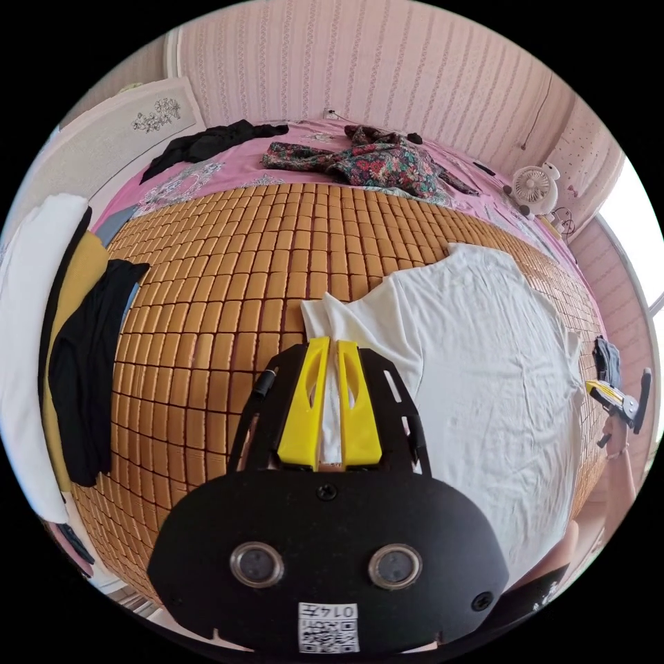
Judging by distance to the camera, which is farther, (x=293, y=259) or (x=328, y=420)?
(x=293, y=259)

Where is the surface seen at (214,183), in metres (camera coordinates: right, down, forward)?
(-0.325, -0.414, 0.362)

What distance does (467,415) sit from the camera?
201mm

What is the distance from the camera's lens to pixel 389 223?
12.86 inches

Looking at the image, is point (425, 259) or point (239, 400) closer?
point (239, 400)

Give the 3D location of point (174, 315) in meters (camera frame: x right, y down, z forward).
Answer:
(-0.219, -0.030, 0.211)

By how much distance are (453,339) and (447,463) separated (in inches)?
6.31

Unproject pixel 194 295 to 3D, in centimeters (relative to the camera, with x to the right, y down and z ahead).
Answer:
(-19.5, -5.8, 22.5)

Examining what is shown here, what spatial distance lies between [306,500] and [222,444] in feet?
0.582

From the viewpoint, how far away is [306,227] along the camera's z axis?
0.290m

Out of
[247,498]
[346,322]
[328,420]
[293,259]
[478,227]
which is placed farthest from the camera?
[478,227]

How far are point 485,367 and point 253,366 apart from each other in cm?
30.6

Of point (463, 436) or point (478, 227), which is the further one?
point (478, 227)

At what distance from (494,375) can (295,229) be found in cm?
38.3

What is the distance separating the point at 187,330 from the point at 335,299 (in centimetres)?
19.2

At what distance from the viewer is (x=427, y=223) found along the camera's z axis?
0.346 meters

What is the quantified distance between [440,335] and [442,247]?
0.200 metres

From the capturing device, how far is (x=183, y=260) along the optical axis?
0.817 ft

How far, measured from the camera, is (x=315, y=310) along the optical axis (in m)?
0.225

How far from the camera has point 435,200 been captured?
404 mm

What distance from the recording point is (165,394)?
173 mm

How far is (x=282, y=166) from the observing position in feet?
1.227

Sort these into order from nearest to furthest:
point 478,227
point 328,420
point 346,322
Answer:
point 328,420
point 346,322
point 478,227
